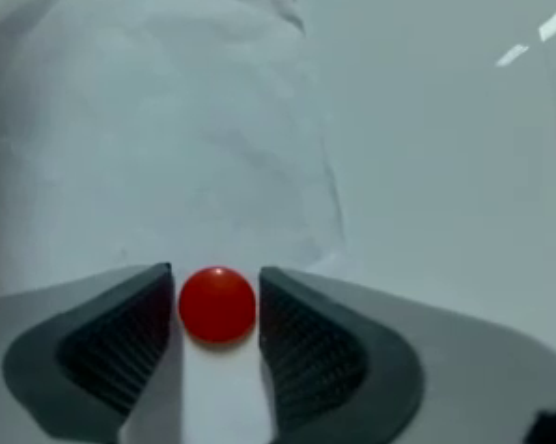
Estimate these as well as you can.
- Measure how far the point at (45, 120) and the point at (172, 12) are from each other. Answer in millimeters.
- roughly 96 mm
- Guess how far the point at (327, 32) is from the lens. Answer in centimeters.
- roughly 12.7 cm
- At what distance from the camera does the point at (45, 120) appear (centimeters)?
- roughly 11.2 cm
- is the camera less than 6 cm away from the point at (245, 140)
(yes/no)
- no
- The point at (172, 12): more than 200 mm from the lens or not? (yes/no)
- no
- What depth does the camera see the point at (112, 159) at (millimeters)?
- roughly 118 mm
